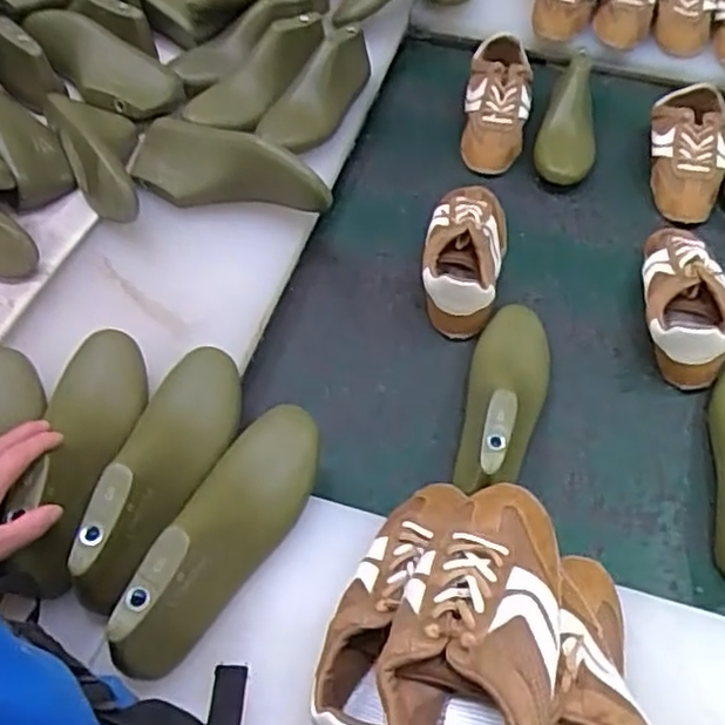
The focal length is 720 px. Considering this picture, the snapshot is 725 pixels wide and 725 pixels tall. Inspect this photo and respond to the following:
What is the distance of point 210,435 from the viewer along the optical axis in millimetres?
633

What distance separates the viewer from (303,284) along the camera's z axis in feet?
2.777

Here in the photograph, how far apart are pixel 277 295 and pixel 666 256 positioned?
0.458 metres

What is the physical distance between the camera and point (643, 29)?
1.134 m

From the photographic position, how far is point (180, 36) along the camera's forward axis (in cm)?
100.9

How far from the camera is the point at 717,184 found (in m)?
0.963

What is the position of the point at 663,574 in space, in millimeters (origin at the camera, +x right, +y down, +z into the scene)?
(277, 195, 667)

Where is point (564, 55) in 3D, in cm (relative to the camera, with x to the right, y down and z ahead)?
(30.7, -46.5, 109.8)

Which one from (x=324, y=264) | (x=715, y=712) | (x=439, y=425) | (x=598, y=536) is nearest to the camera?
(x=715, y=712)

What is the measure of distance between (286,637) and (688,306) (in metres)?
0.556

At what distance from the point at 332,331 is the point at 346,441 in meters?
0.136

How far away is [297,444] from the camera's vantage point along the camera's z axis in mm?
628

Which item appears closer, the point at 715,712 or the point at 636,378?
the point at 715,712

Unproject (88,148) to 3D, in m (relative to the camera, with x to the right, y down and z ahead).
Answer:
(-0.301, -0.236, 0.797)

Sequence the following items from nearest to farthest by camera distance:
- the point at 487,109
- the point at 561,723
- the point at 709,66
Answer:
the point at 561,723
the point at 487,109
the point at 709,66

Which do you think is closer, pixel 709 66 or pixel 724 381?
pixel 724 381

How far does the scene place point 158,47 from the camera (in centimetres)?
101.4

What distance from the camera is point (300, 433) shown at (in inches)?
24.97

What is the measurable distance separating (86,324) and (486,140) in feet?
1.845

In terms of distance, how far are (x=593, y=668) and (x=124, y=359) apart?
0.469 metres

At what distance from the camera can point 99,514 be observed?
0.539 m

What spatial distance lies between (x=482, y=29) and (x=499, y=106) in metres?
0.225
